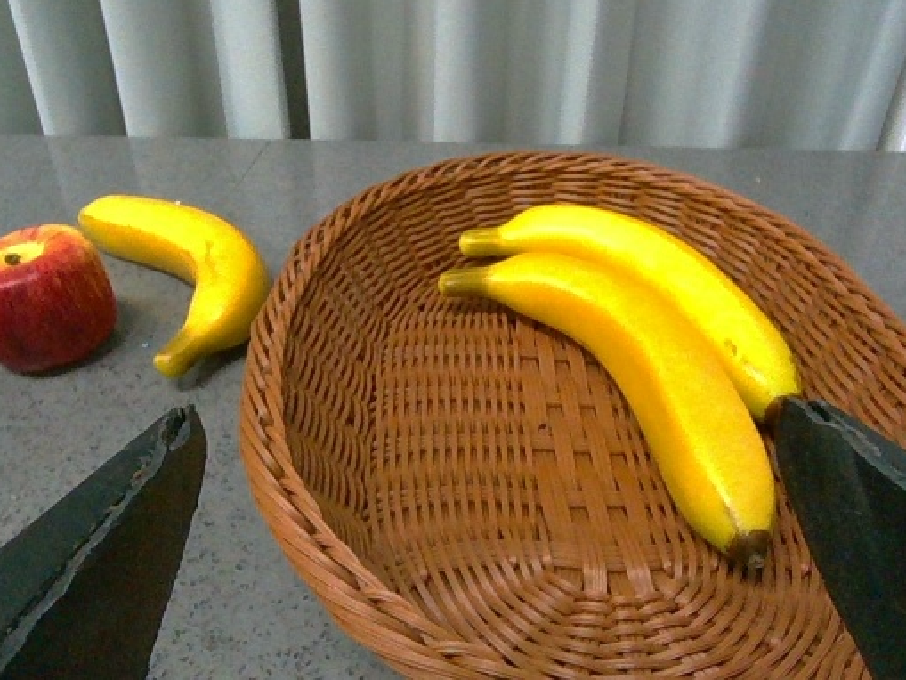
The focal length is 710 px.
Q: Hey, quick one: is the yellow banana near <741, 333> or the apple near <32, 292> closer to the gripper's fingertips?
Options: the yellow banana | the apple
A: the yellow banana
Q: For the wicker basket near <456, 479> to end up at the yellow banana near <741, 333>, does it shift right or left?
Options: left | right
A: right
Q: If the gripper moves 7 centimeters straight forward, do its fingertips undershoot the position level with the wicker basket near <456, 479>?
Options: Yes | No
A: Yes
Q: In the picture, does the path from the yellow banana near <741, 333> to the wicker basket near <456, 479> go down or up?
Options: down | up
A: down
